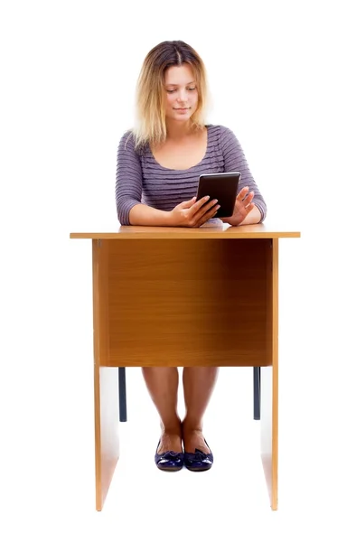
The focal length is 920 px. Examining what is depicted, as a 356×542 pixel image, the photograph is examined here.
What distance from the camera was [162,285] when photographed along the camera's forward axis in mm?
3236

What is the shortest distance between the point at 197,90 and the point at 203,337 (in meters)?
0.88

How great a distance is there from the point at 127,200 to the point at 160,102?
0.37 metres

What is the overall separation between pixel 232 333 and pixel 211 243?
12.8 inches

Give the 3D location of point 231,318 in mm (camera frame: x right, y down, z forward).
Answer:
(189, 166, 3234)

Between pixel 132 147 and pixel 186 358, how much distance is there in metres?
0.80

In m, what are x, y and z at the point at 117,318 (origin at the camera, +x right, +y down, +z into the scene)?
(-0.21, 0.17, 3.24)

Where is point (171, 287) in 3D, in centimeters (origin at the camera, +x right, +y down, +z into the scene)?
(-2, 6, 324)

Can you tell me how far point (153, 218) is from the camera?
10.3 ft

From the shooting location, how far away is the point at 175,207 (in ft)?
10.2

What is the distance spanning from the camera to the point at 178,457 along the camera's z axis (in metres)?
3.34

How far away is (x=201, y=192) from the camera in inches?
117

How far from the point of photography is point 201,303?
3.24 m

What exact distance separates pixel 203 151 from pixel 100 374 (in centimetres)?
95

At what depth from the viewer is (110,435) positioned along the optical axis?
10.7 ft

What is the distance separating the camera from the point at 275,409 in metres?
2.92

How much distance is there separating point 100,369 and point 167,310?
0.39 meters

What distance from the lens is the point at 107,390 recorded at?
10.5ft
